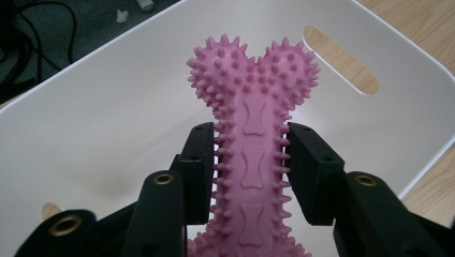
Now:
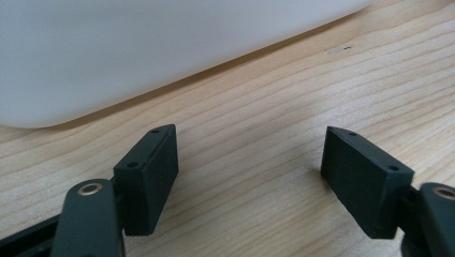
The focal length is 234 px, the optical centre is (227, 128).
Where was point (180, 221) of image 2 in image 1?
out of view
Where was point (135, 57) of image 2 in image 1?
out of view
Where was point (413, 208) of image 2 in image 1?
on the gripper
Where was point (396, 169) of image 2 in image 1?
on the gripper
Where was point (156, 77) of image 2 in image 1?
out of view
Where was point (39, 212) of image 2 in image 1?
out of view
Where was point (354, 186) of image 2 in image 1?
on the gripper
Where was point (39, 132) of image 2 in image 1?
out of view
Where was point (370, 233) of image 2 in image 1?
on the gripper
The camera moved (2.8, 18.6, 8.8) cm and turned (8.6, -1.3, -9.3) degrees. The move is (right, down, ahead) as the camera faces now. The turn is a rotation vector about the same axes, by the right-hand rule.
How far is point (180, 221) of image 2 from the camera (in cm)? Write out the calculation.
In image 1: out of view, so can't triangulate
Depth by eye ~ 9.7 cm
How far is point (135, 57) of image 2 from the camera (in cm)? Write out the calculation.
In image 1: out of view, so can't triangulate
Depth by eye ~ 9.7 cm
